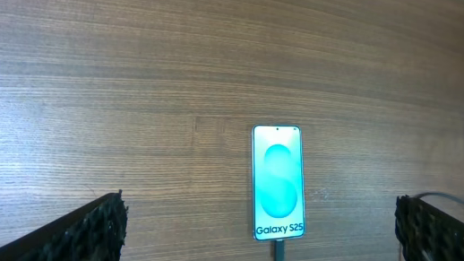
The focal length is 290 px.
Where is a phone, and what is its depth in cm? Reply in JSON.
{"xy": [277, 139], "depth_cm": 39.4}
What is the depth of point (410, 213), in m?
0.09
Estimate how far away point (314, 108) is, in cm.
43.4
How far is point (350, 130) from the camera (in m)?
0.45
